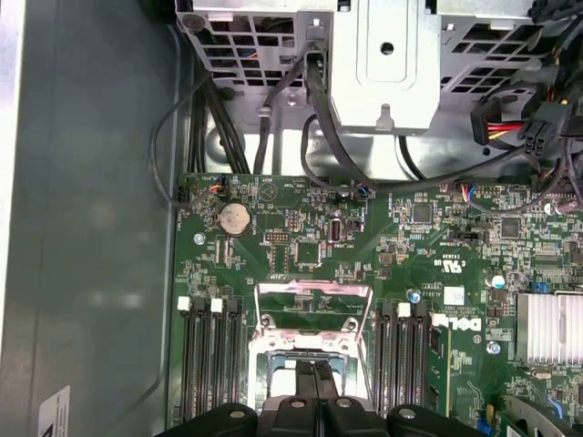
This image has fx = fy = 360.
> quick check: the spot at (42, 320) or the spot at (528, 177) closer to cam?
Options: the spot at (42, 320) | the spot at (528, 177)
the spot at (42, 320)
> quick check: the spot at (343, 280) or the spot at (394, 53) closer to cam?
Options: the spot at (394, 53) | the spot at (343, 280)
the spot at (394, 53)
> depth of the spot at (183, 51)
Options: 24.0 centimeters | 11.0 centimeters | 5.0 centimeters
24.0 centimeters
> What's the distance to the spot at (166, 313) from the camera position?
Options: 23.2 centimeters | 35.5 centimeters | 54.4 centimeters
23.2 centimeters
